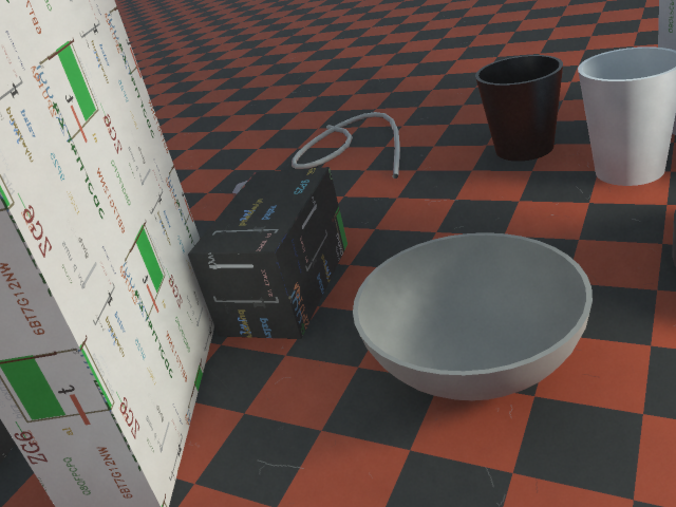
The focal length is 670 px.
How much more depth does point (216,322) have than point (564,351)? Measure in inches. The depth of point (216,322) exceeds that of point (564,351) by 5.2 in.
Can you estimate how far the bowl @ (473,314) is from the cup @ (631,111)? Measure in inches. The actual distance between the cup @ (631,111) and the bowl @ (473,314) is close to 8.0 in.
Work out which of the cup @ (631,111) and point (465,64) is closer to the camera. Between the cup @ (631,111) and point (465,64), the one that comes first in depth is the cup @ (631,111).
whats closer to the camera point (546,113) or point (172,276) In the comparison between point (546,113) and point (172,276), the closer to the camera is point (172,276).
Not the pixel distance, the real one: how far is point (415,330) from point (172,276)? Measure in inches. Measured point to point, point (415,330) and point (172,276) are 6.3 in apart.
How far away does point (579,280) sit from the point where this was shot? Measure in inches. Point (579,280) is at a depth of 15.2 in.
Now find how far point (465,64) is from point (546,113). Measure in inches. In the real scene, point (546,113) and point (465,64) are separated by 12.6 in, point to point.
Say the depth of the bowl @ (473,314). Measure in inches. The bowl @ (473,314) sits 17.4 in from the camera.
